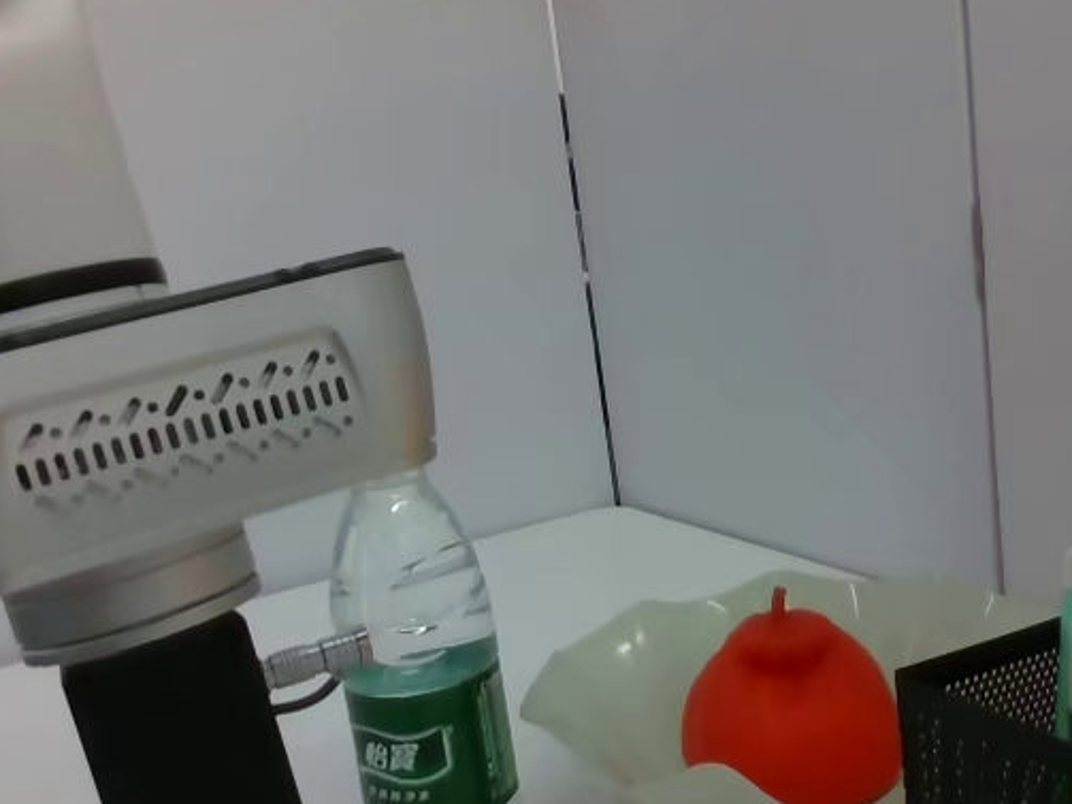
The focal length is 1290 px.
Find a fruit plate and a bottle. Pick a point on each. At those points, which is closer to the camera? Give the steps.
Fruit plate: at (610, 694), depth ≈ 55.6 cm
Bottle: at (425, 706), depth ≈ 46.2 cm
Depths: 46.2 < 55.6
Closer: bottle
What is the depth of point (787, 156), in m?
0.74
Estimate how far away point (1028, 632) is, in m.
0.36
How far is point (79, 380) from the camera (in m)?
0.24
